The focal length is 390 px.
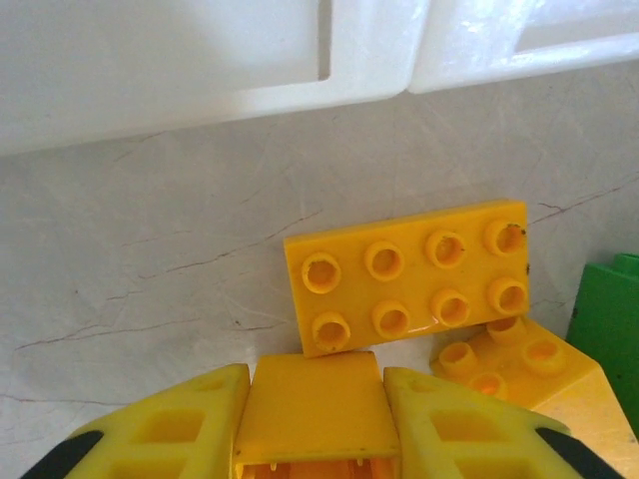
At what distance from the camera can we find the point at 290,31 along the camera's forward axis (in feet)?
0.197

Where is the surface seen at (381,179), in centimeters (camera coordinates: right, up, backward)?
(1.8, 1.7, -10.5)

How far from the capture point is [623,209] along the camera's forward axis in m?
0.114

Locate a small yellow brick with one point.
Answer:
(310, 409)

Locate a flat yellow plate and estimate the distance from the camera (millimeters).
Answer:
[409,274], 99 millimeters

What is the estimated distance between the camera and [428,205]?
108 mm

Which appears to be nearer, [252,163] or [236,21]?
[236,21]

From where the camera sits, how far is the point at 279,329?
11.1cm

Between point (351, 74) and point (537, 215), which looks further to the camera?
point (537, 215)

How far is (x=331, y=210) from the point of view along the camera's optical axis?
0.346 feet

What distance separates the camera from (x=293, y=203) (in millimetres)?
104

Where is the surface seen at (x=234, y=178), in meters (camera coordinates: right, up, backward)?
(-0.020, 0.016, -0.101)

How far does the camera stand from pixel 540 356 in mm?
94

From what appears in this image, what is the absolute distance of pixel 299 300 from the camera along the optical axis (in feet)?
0.326

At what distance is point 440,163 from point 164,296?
0.272 feet

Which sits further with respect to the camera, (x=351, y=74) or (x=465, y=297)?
(x=465, y=297)

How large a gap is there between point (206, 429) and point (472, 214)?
0.253 ft

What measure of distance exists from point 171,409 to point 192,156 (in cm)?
5.9

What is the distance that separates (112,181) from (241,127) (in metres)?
0.035
